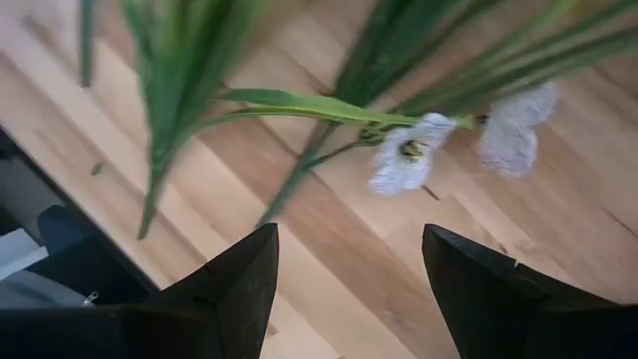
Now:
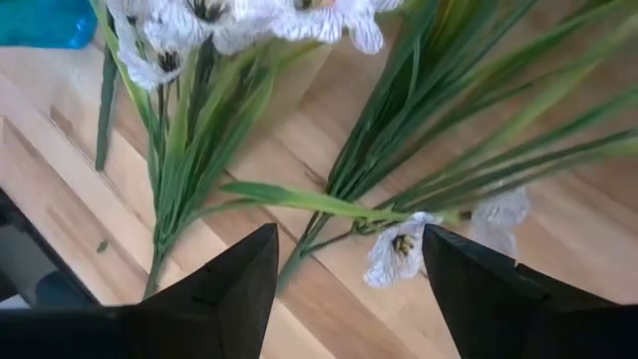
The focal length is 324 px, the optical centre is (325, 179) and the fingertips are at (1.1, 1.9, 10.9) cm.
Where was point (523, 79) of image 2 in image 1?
out of view
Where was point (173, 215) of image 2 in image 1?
[168, 132]
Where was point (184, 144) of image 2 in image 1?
[176, 39]
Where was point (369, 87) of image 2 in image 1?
out of view
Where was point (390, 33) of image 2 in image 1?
out of view
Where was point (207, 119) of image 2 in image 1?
[200, 13]
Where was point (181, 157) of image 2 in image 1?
[174, 59]
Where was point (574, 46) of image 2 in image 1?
out of view
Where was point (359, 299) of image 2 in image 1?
[359, 216]
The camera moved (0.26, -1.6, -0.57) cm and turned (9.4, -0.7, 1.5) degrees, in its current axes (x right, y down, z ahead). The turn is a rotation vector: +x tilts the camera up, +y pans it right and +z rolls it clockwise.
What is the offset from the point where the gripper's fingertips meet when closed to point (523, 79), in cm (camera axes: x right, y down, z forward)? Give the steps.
In image 1: out of view, so can't triangulate
Depth ~ 10.6 cm
Right of the camera = (x - centre x) * depth / focal length = (523 - 325) * 10.6 / 324 = 6.5 cm
Down from the camera = (y - centre y) * depth / focal length = (79 - 179) * 10.6 / 324 = -3.3 cm
Offset = (right, down, depth) - fingertips = (6.5, -3.3, 10.6) - (1.1, 1.9, 10.9) = (5.4, -5.2, -0.3) cm
Between the fingers? no
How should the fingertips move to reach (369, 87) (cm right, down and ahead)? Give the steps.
In image 1: out of view, so can't triangulate
Depth ~ 12.9 cm
Right of the camera = (x - centre x) * depth / focal length = (369 - 325) * 12.9 / 324 = 1.8 cm
Down from the camera = (y - centre y) * depth / focal length = (87 - 179) * 12.9 / 324 = -3.7 cm
Offset = (right, down, depth) - fingertips = (1.8, -3.7, 12.9) - (1.1, 1.9, 10.9) = (0.7, -5.6, 2.0) cm
Between the fingers? no
